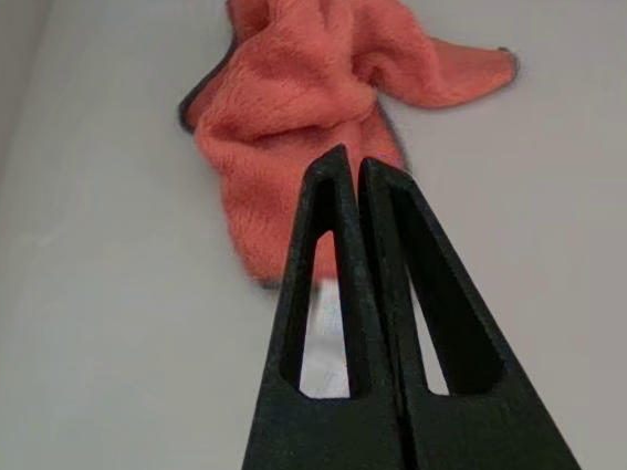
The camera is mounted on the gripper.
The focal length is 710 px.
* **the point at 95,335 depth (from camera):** 30.0cm.
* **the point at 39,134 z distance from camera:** 34.7cm.
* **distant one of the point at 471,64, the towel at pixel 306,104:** The point at 471,64.
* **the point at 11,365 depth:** 29.3cm.
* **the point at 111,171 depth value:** 33.7cm.
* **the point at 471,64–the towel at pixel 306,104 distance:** 9.8cm.
